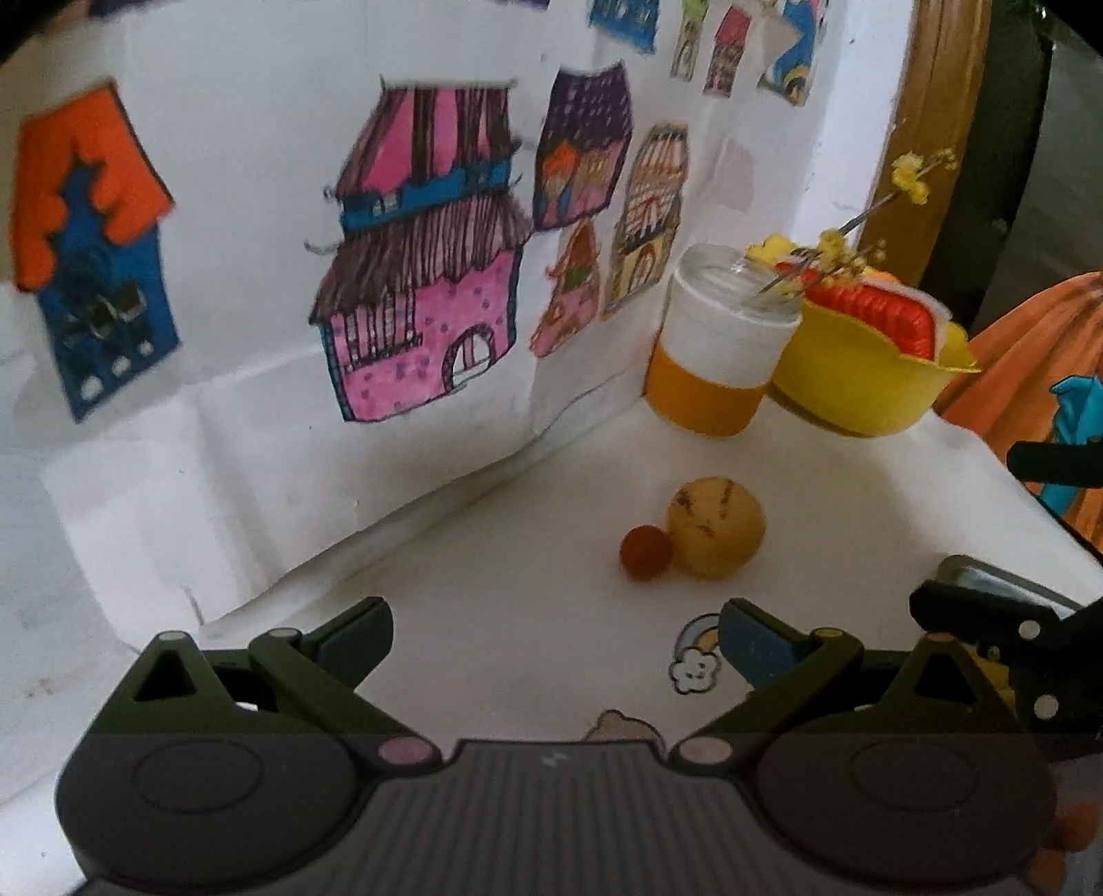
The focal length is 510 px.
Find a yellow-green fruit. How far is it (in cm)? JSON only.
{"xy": [714, 521], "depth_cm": 21.7}
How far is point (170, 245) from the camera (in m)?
0.086
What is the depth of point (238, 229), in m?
0.097
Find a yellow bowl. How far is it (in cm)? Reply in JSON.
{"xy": [840, 368], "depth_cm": 30.8}
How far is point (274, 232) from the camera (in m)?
0.105
